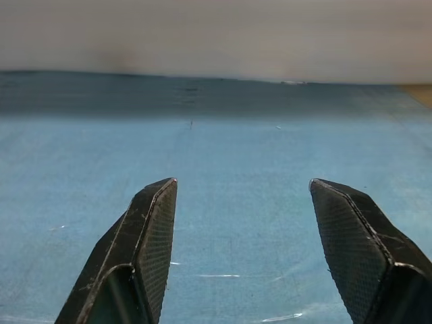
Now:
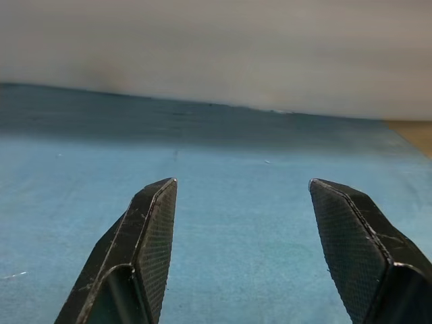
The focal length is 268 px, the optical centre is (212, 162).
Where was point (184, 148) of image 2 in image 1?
[197, 119]
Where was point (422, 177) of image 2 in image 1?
out of view
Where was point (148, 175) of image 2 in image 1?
[164, 144]
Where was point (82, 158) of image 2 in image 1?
[101, 132]
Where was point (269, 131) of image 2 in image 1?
[280, 101]
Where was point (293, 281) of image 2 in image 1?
[306, 229]
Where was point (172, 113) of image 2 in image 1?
[183, 89]
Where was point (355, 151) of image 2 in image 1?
[367, 116]
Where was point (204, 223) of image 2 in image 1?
[219, 183]
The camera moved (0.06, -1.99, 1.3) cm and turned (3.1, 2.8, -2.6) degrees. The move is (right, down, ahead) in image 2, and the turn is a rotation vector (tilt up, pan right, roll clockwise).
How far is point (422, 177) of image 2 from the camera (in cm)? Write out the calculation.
In image 1: out of view, so can't triangulate
Depth by eye ≈ 32.8 cm
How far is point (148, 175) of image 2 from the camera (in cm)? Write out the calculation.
In image 1: (164, 144)
Lens distortion: small
Corrected for the turn = (164, 144) rotated by (-3.1, -2.8, 2.6) degrees = (151, 156)
Shift in y = 156 − 175 = -19 px
Pixels from centre = 156 − 162 = -6 px
Depth = (focal length × move down − pixels from centre × move ahead) / shift = (268 × (-1.99) − (-6) × 1.3) / (-19) = (-533.32 − (-7.8)) / (-19) = -525.52 / (-19) = 27.7 cm
